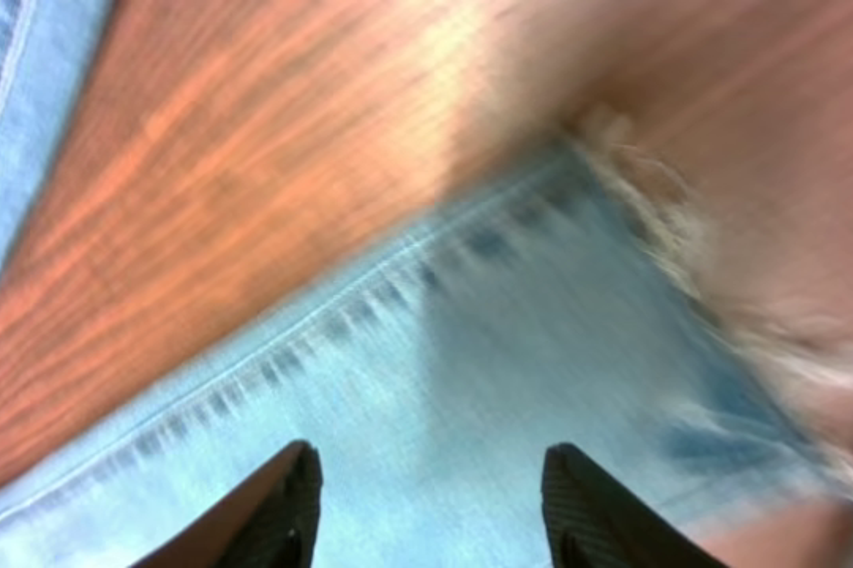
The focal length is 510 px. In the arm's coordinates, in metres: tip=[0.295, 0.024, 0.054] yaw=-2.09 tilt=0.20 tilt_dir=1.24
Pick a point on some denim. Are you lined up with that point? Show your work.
Denim: pixel (11, 46)
Spot straight below the gripper: (475, 299)
Error right in the image ≈ -0.142 m
Error up in the image ≈ 0.069 m
Image right, in the arm's axes = (cos(yaw), sin(yaw)) = (cos(-2.09), sin(-2.09)) = (-0.496, -0.868)
Image up, in the arm's axes = (-sin(yaw), cos(yaw)) = (0.868, -0.496)
Move = error right · image right + error up · image up = -0.142 · (-0.496, -0.868) + 0.069 · (0.868, -0.496) = (0.130, 0.089) m
Goal = tip + move = (0.295, 0.024) + (0.130, 0.089) = (0.425, 0.113) m
Distance to move = √(0.130² + 0.089²) = 0.158 m
Lined up (within 0.02 m)? 0.158 ≥ 0.02, so no
